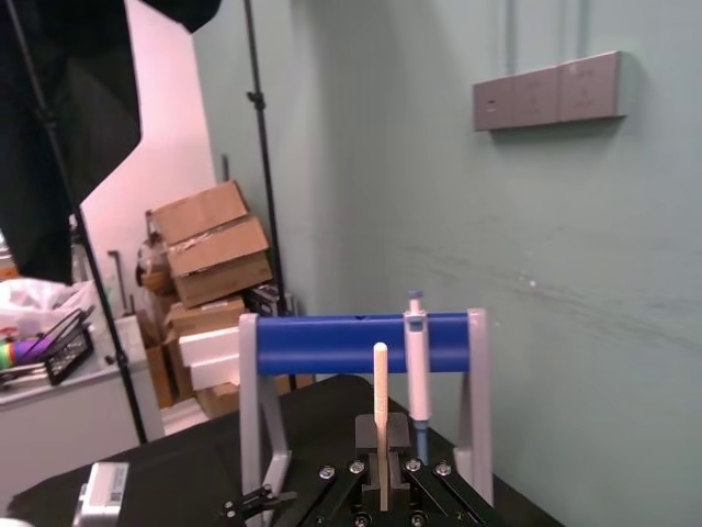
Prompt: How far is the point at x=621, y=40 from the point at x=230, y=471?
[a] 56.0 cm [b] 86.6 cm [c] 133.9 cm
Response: b

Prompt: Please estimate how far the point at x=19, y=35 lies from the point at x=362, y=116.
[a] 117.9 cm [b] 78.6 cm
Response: b

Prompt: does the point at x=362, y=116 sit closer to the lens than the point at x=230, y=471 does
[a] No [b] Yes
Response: a

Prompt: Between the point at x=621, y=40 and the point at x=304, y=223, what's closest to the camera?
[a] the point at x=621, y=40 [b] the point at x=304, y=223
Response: a

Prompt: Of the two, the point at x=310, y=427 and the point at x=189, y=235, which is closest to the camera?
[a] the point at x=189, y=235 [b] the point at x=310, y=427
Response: b

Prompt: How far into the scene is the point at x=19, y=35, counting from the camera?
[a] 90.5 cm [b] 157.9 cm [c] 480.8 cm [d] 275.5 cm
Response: a

